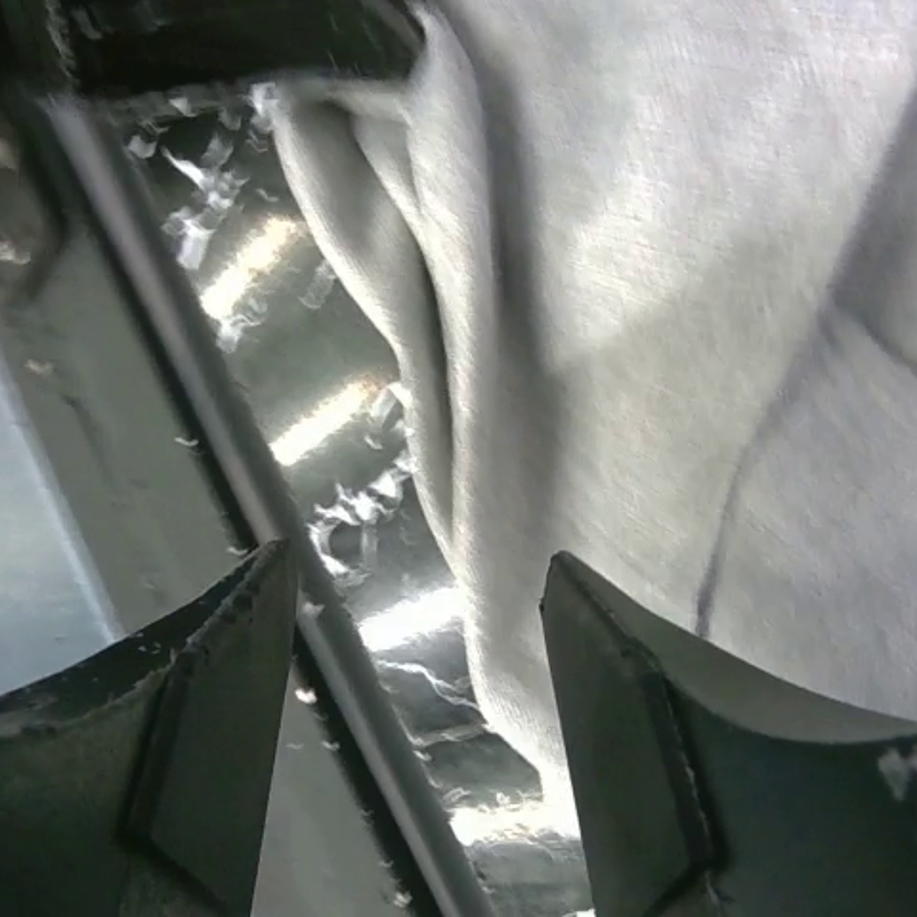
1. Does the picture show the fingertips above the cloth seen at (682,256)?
no
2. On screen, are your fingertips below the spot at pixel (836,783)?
no
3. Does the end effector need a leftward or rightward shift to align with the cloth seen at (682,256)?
right
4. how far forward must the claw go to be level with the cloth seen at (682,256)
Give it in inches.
2 inches
